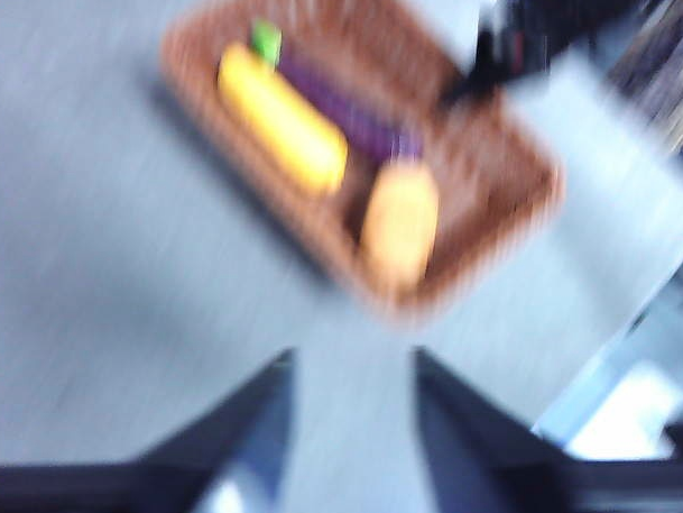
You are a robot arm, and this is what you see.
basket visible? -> yep
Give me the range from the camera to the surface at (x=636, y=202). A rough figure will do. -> 69 cm.
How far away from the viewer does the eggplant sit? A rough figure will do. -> Roughly 52 cm.
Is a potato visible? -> yep
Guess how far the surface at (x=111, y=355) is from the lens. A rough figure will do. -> Roughly 38 cm from the viewpoint.
